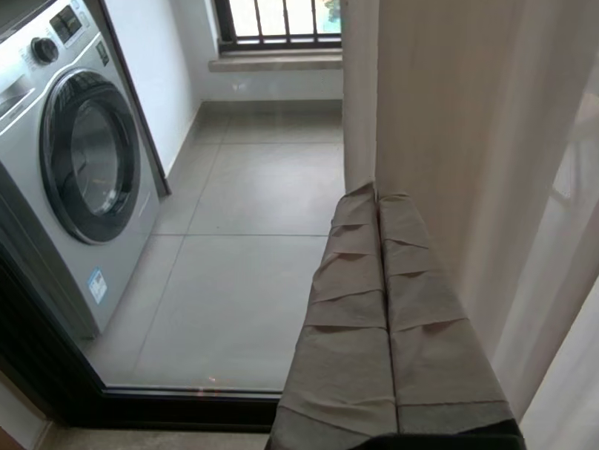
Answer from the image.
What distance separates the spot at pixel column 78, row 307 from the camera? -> 1.3 meters.
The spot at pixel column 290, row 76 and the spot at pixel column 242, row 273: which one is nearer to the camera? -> The spot at pixel column 242, row 273.
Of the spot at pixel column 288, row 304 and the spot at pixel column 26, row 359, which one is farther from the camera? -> The spot at pixel column 288, row 304.
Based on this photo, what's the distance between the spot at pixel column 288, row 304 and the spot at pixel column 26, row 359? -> 0.7 meters.
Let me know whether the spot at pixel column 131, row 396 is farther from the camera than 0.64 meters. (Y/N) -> Y.
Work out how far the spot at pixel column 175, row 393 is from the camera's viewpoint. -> 1.2 meters.
